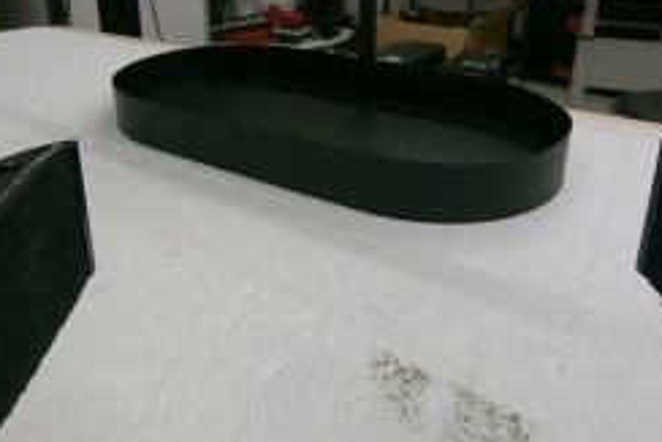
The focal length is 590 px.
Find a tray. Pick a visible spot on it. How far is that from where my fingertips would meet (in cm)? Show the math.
Where the fingertips would meet: at (347, 174), depth ≈ 11.2 cm
Tray: at (443, 147), depth ≈ 35.3 cm
Forward = object depth − fingertip depth = 35.3 − 11.2 = 24.1 cm
Right of the fingertips ≈ 7.7 cm
Down from the fingertips ≈ -0.2 cm
Distance = √(forward² + right² + down²) = √(24.1² + 7.7² + (-0.2)²) = 25.3 cm
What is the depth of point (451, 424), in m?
0.16
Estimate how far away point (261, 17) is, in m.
3.37
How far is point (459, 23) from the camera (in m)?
2.73
